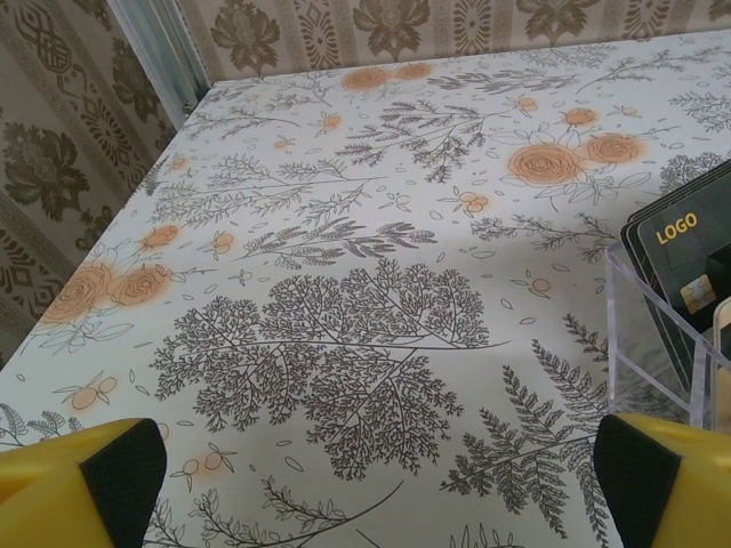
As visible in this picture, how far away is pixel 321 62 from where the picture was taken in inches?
16.95

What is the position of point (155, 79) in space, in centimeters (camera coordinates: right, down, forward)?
(-20.3, -18.5, 41.8)

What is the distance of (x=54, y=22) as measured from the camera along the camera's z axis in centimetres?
32.7

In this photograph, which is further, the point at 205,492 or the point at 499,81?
the point at 499,81

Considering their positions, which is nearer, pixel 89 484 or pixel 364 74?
pixel 89 484

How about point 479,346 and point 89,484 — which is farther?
point 479,346

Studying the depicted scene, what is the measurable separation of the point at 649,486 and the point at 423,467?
0.094 m

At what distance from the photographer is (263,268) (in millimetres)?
241

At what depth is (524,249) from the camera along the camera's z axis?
0.220m

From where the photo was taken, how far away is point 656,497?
7.4cm

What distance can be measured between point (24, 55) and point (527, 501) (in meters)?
0.401

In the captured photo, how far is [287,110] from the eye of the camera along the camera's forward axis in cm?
35.6

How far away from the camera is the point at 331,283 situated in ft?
0.740

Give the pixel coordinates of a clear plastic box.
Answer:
(657,343)

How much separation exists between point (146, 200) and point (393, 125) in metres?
0.179

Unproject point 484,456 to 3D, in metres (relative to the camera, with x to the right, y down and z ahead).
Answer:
(0.041, 0.065, 0.159)

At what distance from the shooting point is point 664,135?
0.260 metres

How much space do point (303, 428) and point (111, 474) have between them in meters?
0.105
